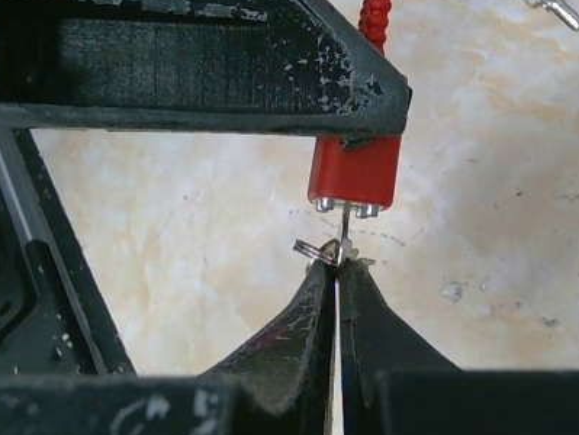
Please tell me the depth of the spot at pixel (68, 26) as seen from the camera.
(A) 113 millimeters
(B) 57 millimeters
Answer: A
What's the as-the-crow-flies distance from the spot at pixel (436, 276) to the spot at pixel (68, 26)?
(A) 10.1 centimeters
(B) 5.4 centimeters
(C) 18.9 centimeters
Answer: C
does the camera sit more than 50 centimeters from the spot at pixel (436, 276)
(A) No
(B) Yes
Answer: A
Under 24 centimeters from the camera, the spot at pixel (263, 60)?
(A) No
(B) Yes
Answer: B
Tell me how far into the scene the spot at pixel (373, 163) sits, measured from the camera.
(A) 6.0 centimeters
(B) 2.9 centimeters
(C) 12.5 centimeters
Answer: C
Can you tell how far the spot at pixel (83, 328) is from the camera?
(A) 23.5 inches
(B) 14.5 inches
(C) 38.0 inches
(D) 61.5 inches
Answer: B
